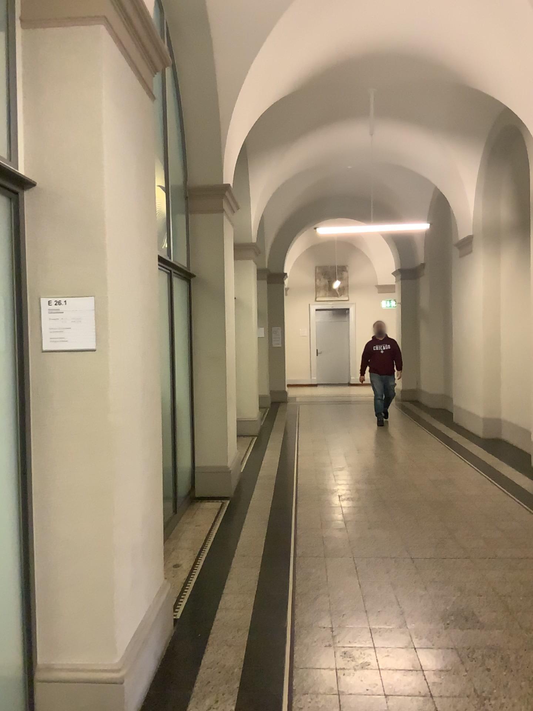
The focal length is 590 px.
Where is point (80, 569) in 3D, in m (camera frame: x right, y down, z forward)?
(-0.73, 0.87, 2.32)

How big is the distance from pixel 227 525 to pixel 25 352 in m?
2.97

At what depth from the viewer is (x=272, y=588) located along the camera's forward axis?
3.60m

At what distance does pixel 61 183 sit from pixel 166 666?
2241mm

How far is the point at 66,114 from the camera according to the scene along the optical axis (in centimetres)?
229

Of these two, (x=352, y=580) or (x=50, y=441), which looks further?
(x=352, y=580)

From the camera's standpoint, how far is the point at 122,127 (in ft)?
8.50

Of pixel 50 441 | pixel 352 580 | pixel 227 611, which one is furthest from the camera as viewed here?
pixel 352 580

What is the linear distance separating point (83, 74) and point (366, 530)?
3736mm

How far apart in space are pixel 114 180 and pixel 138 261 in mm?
507

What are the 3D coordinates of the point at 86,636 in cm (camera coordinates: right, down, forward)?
(-71, 114, 233)

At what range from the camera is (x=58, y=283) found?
2303mm

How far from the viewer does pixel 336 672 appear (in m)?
2.73

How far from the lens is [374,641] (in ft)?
9.78

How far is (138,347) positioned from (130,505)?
719mm

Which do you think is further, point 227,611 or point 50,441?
point 227,611

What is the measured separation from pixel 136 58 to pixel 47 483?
1926mm

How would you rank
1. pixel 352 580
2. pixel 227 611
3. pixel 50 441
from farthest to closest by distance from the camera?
pixel 352 580 → pixel 227 611 → pixel 50 441

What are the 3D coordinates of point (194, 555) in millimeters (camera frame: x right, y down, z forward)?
(-496, 1449, 4121)

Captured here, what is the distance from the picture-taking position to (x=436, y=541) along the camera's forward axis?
4.38 metres

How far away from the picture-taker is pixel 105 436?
230cm

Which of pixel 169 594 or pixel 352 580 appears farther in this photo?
pixel 352 580

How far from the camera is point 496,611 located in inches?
130
